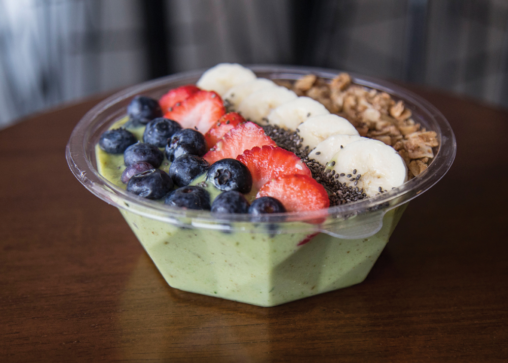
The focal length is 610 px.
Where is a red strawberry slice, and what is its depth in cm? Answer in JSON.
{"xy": [272, 164], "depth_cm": 23.0}
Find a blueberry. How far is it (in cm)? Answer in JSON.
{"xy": [150, 184], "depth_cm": 22.5}
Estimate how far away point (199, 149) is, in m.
0.249
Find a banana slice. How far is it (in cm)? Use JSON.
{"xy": [370, 167], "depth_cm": 23.6}
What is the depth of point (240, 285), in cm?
23.3
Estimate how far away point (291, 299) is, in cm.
23.8
